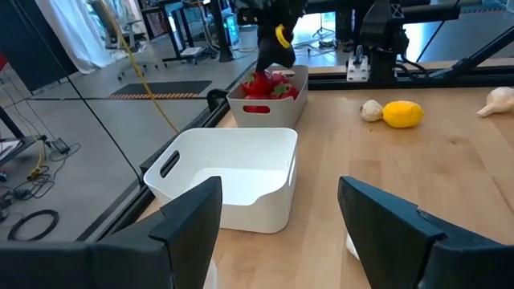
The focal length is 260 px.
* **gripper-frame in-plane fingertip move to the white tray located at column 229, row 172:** 6.3cm to the left, then 14.0cm down
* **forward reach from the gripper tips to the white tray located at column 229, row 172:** 31.4cm
